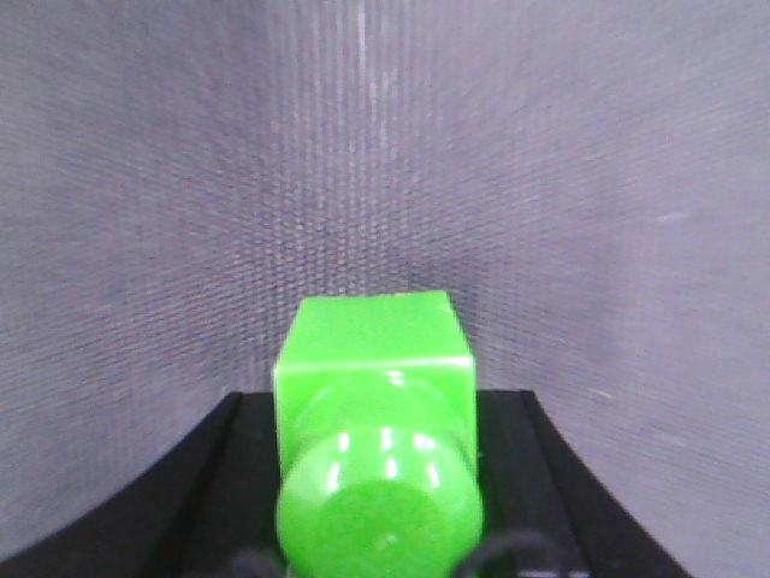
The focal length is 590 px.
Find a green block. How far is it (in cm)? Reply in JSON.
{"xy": [380, 500], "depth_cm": 7.5}
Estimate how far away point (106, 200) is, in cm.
14.2
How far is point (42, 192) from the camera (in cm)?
14.0
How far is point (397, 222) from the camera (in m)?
0.152
